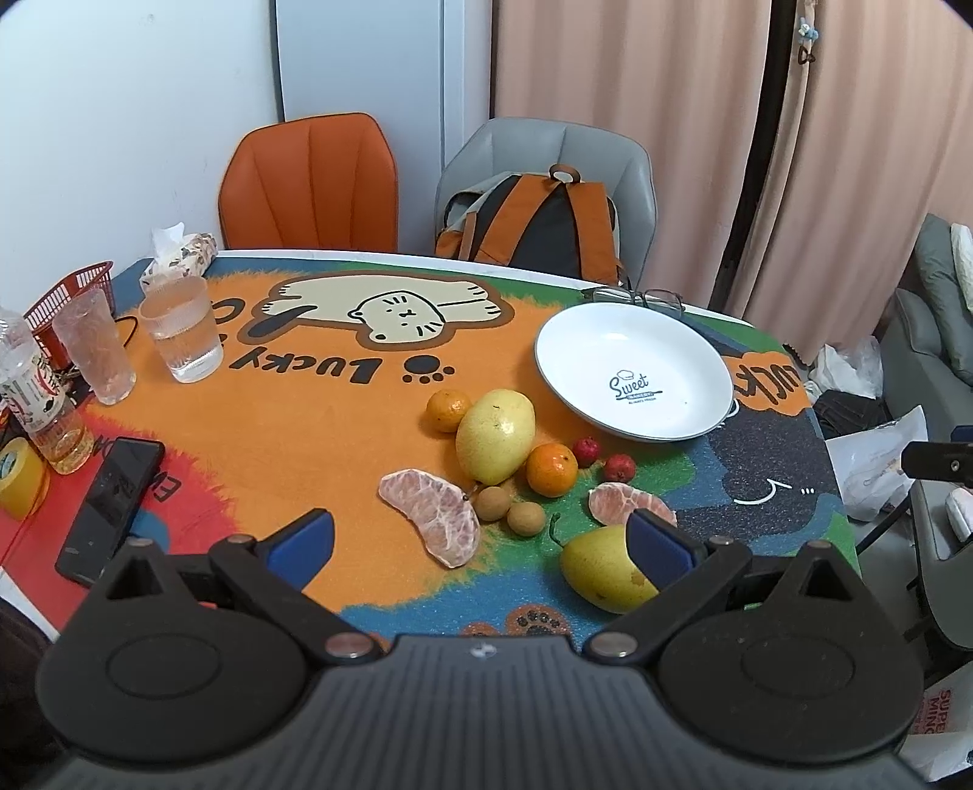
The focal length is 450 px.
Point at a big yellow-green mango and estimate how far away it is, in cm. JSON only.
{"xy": [495, 436], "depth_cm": 33.5}
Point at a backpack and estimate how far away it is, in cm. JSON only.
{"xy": [535, 225], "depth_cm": 80.0}
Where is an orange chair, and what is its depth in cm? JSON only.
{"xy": [310, 182], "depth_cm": 103.3}
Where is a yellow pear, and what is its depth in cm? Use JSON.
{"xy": [599, 571], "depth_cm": 26.3}
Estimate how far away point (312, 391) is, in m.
0.437
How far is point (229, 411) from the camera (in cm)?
41.3
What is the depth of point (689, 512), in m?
0.346
